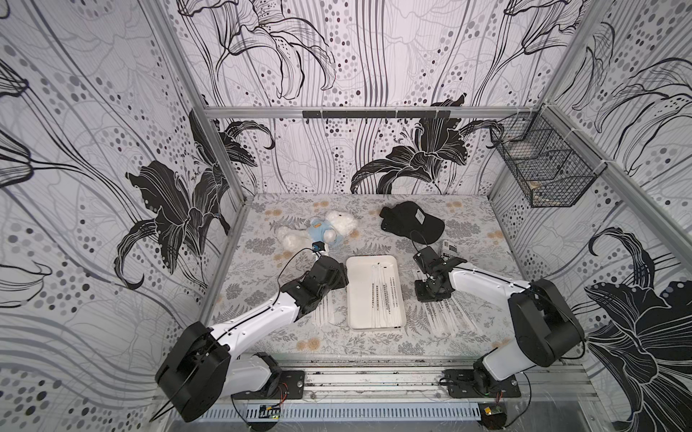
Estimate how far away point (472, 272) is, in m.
0.604
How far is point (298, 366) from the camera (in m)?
0.808
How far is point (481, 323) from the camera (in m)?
0.867
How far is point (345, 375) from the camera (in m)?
0.782
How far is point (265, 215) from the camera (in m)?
1.174
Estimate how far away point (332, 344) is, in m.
0.829
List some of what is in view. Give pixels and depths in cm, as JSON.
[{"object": "black baseball cap", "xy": [407, 219], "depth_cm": 107.4}, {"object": "white slotted cable duct", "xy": [434, 413], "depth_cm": 71.2}]
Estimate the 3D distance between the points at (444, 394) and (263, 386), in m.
0.492
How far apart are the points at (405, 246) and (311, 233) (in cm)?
38.1
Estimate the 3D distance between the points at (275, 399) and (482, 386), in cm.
54.9
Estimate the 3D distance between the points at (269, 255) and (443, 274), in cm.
67.6
